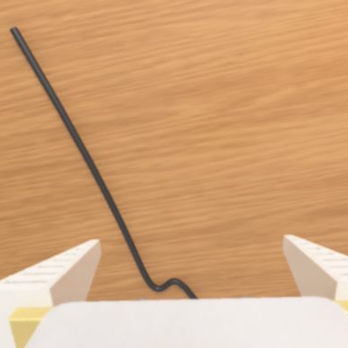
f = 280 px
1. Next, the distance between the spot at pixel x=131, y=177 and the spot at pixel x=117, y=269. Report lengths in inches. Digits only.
4.0
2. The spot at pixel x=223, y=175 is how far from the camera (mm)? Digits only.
256
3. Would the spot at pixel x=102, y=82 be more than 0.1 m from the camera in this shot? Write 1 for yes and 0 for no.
1
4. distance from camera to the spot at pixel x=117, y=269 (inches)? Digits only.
11.5
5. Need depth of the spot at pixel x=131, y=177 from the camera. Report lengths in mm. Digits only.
264
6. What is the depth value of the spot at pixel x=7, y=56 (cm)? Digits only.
24.3
